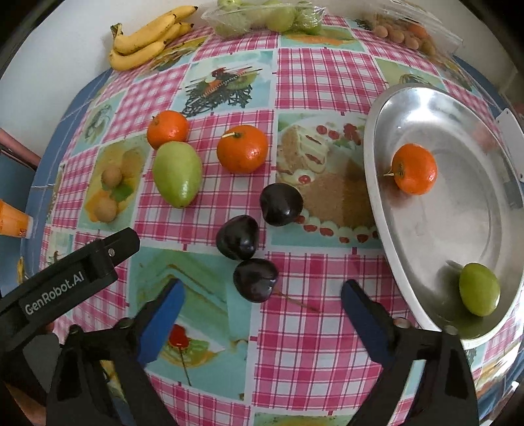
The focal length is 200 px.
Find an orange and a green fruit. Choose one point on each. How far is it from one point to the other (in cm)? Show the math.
Orange: at (242, 147), depth ≈ 12.3 cm
Green fruit: at (177, 166), depth ≈ 12.3 cm
Gap in the image plane ≈ 4.6 cm
Depth gap = 12.3 - 12.3 = 0.0 cm
Total distance = √(gap in the image plane² + depth gap²) = √(4.6² + 0.0²) = 4.6 cm
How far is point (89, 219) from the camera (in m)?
0.172
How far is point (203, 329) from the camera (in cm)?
12.5
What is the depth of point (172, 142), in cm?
13.1
